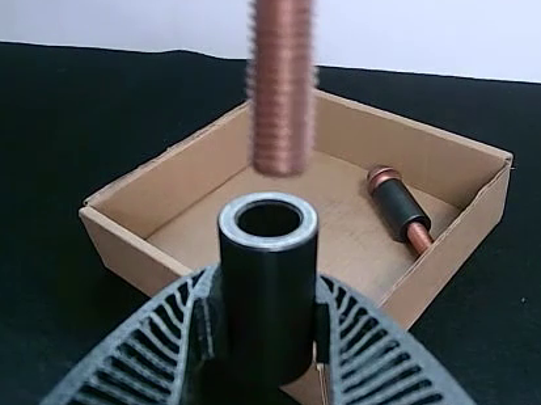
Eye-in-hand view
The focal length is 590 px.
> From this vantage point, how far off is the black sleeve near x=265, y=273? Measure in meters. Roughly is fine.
Approximately 0.11m.
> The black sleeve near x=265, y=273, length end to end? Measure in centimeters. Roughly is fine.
Approximately 4cm.
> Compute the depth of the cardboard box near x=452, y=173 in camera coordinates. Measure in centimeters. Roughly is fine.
Approximately 37cm.
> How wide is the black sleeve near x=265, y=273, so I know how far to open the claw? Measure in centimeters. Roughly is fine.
Approximately 2cm.
